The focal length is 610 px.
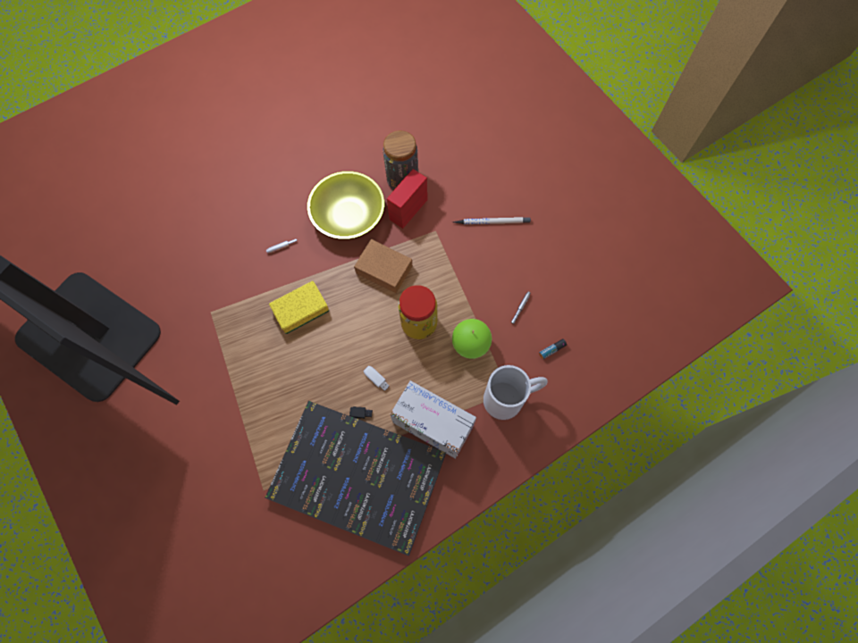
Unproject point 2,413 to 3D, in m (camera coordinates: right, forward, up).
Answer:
(-1.209, 1.727, -0.260)

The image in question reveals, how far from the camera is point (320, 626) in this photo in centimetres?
93.0

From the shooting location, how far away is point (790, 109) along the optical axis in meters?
2.054

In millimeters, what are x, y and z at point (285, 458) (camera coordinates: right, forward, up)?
(-235, 1000, -225)

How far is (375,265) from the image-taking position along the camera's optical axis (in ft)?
3.612

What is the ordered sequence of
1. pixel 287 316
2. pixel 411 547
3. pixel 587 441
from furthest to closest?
1. pixel 587 441
2. pixel 287 316
3. pixel 411 547

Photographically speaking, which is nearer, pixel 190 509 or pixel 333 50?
pixel 190 509

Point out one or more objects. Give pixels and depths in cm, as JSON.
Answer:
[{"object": "jar", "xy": [417, 312], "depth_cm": 99.2}, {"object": "battery", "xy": [552, 348], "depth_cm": 106.2}]

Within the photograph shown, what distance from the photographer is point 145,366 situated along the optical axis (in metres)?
1.074

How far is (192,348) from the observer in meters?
1.084

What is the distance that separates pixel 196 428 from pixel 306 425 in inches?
7.53

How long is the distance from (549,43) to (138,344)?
1.029m

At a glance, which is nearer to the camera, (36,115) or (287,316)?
(287,316)

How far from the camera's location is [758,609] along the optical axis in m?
1.535

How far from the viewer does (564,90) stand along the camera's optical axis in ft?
4.163

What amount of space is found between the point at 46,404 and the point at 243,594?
1.573 feet

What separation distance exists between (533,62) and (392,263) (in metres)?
0.564

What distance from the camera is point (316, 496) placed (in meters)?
0.979
